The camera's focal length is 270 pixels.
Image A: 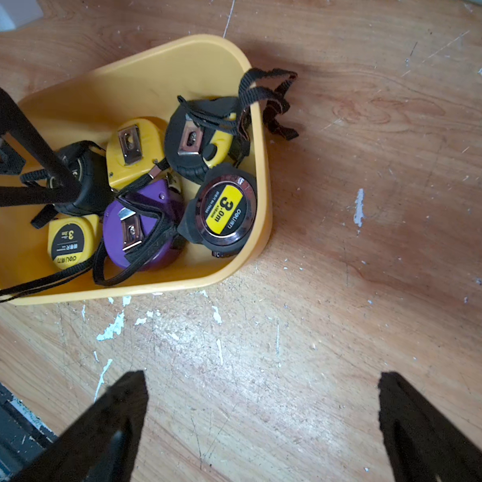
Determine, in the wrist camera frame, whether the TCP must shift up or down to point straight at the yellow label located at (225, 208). Up.
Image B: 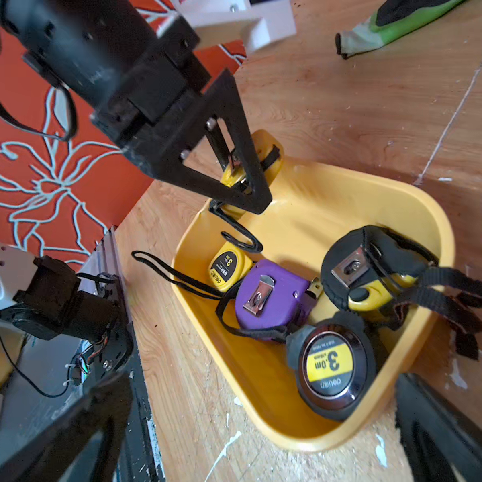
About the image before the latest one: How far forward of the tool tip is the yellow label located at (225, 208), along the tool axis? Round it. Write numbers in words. Four inches.
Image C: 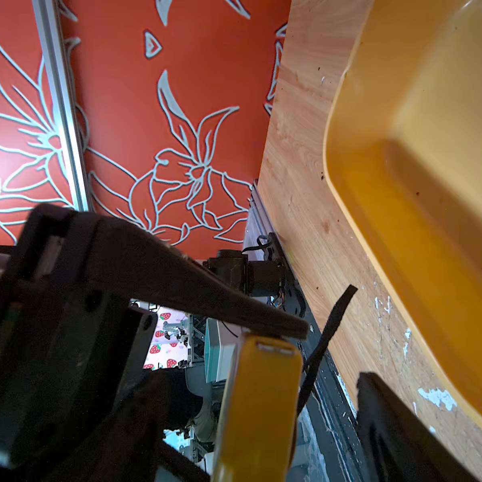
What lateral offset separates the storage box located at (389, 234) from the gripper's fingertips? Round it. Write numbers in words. Four inches right.
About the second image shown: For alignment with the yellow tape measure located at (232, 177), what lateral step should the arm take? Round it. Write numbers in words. One inch left.
